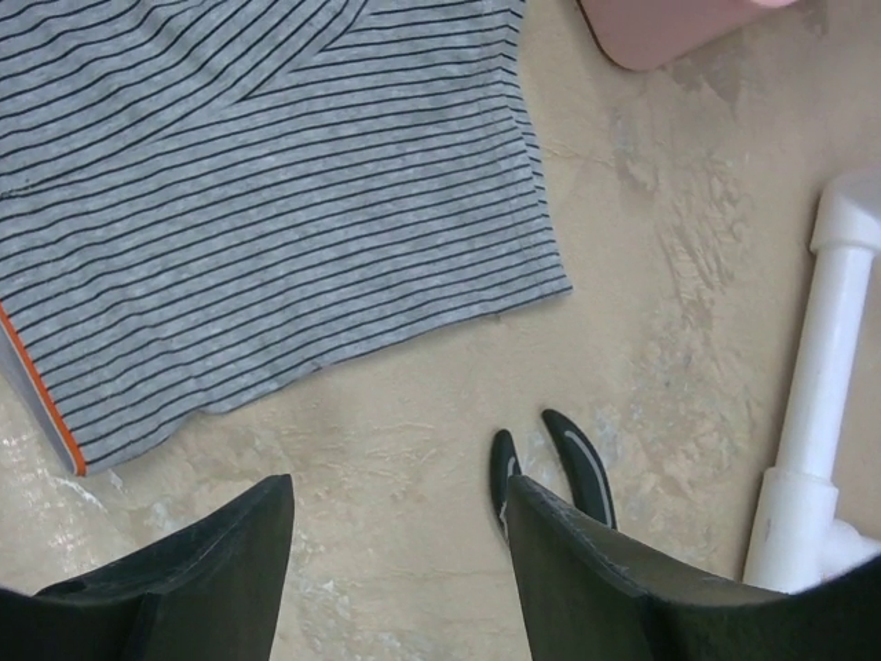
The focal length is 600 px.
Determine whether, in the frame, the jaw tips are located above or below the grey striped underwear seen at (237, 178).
below
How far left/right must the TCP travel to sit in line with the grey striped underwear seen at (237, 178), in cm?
6.7 to the left
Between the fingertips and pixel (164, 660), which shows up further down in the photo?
pixel (164, 660)
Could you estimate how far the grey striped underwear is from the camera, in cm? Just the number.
25.0
